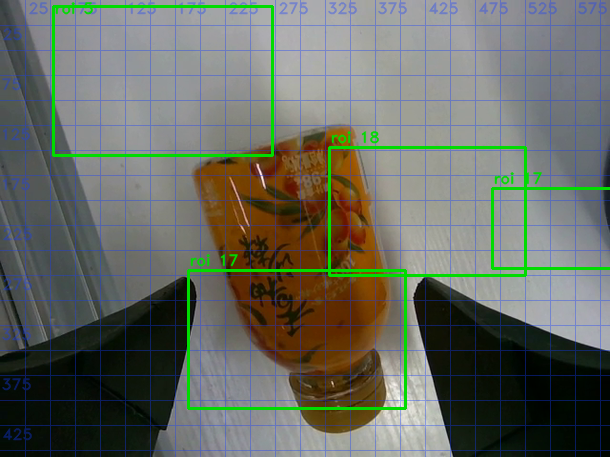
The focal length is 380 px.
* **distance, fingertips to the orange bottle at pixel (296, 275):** 3.0 centimeters.
